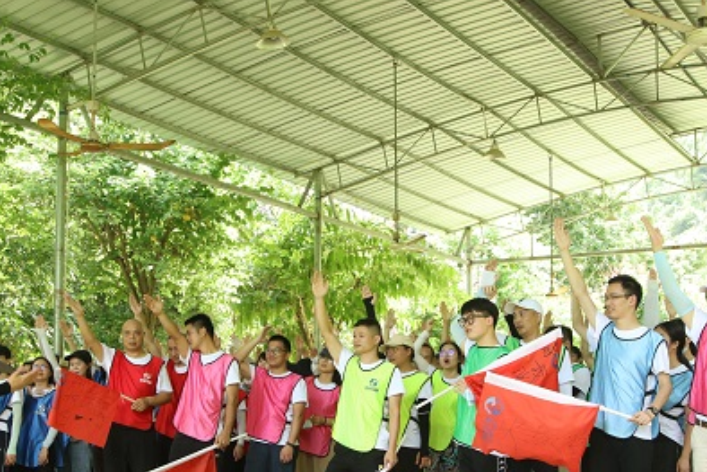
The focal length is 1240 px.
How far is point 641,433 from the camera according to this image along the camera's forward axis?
6.44 metres

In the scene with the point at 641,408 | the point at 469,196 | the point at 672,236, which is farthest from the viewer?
the point at 672,236

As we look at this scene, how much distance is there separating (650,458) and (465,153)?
16.3m

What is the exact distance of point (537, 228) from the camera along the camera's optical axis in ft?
103

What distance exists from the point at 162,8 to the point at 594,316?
830 centimetres

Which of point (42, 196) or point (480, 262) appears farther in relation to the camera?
point (480, 262)

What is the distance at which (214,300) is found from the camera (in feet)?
72.3

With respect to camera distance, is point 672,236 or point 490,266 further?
point 672,236

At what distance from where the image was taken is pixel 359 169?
21.9 metres

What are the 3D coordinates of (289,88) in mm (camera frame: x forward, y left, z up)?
(17618, 895, 2056)

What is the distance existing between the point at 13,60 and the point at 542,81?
31.4 feet

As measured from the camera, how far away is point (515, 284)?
31.7 meters

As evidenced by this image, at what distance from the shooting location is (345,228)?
75.0 ft

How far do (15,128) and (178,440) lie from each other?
6.62 m

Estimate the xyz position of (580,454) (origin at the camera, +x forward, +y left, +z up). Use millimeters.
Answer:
(6625, -1222, -1177)

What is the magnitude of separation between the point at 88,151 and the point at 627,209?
953 inches

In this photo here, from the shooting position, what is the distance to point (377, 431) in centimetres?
714

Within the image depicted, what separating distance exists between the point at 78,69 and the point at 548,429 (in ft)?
31.9

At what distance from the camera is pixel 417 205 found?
25.0 meters

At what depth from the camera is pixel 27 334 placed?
55.5ft

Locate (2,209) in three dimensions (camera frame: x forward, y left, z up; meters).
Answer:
(16.66, 4.70, 0.36)

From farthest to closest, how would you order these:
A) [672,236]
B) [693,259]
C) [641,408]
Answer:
[672,236] → [693,259] → [641,408]

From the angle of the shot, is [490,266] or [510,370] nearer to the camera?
[510,370]
